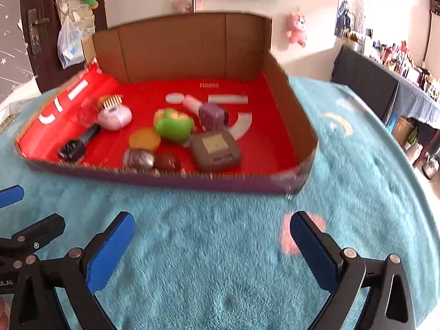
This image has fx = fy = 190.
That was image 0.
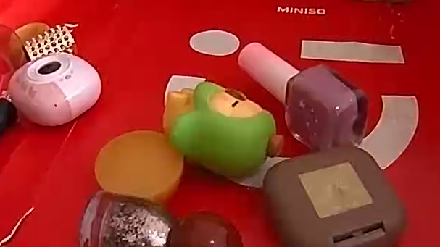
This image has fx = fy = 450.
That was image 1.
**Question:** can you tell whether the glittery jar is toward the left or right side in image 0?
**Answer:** Left

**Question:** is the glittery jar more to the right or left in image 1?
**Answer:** Left

